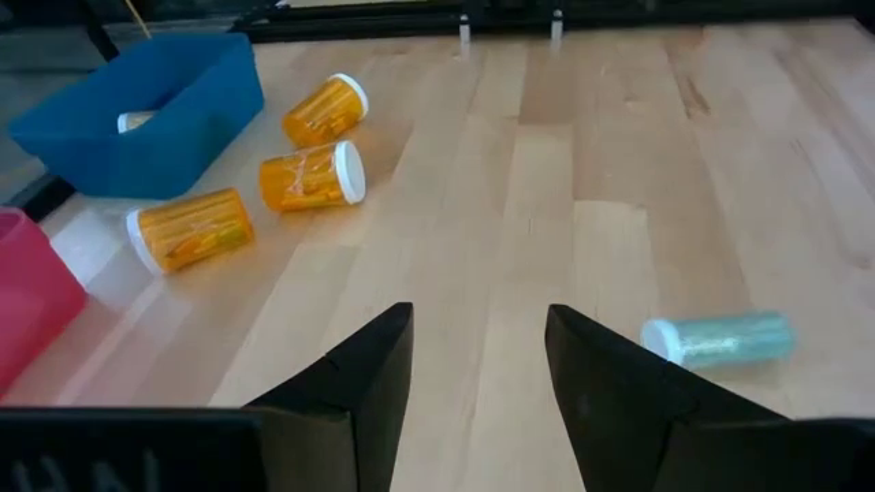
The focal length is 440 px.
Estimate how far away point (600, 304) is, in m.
0.26
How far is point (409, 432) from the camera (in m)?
0.22
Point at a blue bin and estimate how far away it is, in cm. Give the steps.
Pixel: (211, 103)
Opposite edges: (63, 178), (253, 59)
Size in the image = √((253 - 63)² + (178 - 59)²) = 224 px
True size ≈ 19.6 cm
Depth = focal length · true size / size in the image = 440 · 19.6 / 224 = 38.5 cm
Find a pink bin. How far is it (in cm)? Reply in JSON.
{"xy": [44, 295], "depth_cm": 27.2}
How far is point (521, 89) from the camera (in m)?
0.45
